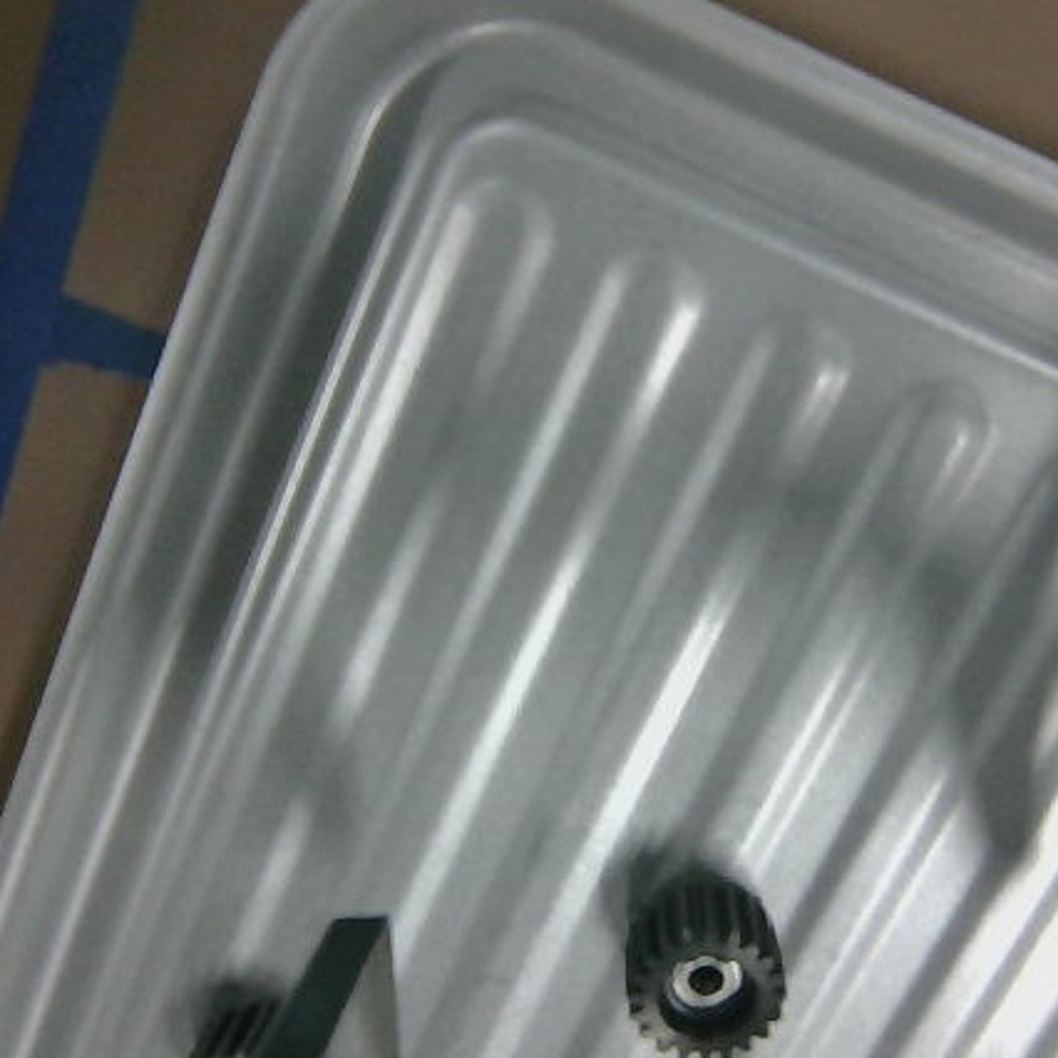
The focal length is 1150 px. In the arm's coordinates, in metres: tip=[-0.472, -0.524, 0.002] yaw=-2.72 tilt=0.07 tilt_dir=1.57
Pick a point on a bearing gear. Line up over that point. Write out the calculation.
Bearing gear: pixel (706, 979)
Where the gripper would land: (734, 940)
Offset right in the image ≈ -0.004 m
Offset up in the image ≈ -0.006 m
Image right, in the arm's axes = (cos(yaw), sin(yaw)) = (cos(-2.72), sin(-2.72)) = (-0.912, -0.409)
Image up, in the arm's axes = (-sin(yaw), cos(yaw)) = (0.409, -0.912)
Move = offset right · image right + offset up · image up = -0.004 · (-0.912, -0.409) + (-0.006) · (0.409, -0.912) = (0.001, 0.007) m
New position = tip + move = (-0.472, -0.524) + (0.001, 0.007) = (-0.471, -0.517) m
Length of the move = √(0.001² + 0.007²) = 0.007 m
Lined up already (within 0.02 m)? 0.007 < 0.02, so yes
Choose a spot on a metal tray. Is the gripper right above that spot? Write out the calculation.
Metal tray: pixel (674, 448)
Where the gripper would land: (734, 940)
Offset right in the image ≈ -0.006 m
Offset up in the image ≈ 0.069 m
Image right, in the arm's axes = (cos(yaw), sin(yaw)) = (cos(-2.72), sin(-2.72)) = (-0.912, -0.409)
Image up, in the arm's axes = (-sin(yaw), cos(yaw)) = (0.409, -0.912)
Move = offset right · image right + offset up · image up = -0.006 · (-0.912, -0.409) + 0.069 · (0.409, -0.912) = (0.034, -0.060) m
New position = tip + move = (-0.472, -0.524) + (0.034, -0.060) = (-0.438, -0.584) m
Length of the move = √(0.034² + (-0.060)²) = 0.069 m
Lined up (within 0.02 m)? 0.069 ≥ 0.02, so no
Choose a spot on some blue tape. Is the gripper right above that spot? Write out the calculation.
Blue tape: pixel (83, 55)
Where the gripper would land: (734, 940)
Offset right in the image ≈ -0.079 m
Offset up in the image ≈ 0.119 m
Image right, in the arm's axes = (cos(yaw), sin(yaw)) = (cos(-2.72), sin(-2.72)) = (-0.912, -0.409)
Image up, in the arm's axes = (-sin(yaw), cos(yaw)) = (0.409, -0.912)
Move = offset right · image right + offset up · image up = -0.079 · (-0.912, -0.409) + 0.119 · (0.409, -0.912) = (0.121, -0.076) m
New position = tip + move = (-0.472, -0.524) + (0.121, -0.076) = (-0.351, -0.600) m
Length of the move = √(0.121² + (-0.076)²) = 0.143 m
Lined up (within 0.02 m)? 0.143 ≥ 0.02, so no
